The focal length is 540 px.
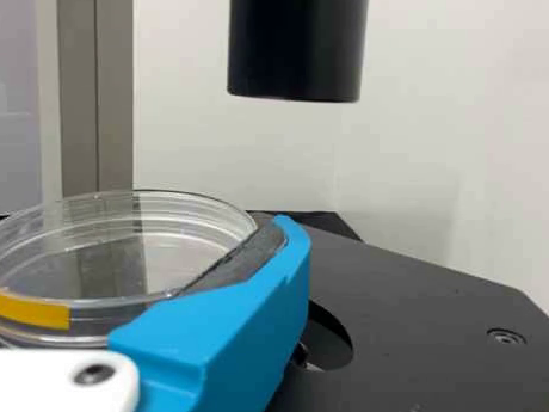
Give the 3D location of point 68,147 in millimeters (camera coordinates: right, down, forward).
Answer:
(-107, -30, 283)

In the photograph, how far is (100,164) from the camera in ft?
0.98

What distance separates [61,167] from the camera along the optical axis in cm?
28.3

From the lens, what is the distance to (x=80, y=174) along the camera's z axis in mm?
291

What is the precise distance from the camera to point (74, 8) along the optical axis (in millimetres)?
263

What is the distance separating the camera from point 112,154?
30.2 cm

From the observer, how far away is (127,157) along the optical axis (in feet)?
1.01

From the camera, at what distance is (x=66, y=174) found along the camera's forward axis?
28.6cm

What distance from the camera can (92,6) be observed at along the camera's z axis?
269 mm

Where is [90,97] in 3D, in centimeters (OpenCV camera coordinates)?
(-9.6, -5.7, 28.4)

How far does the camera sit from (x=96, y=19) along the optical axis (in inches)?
10.74
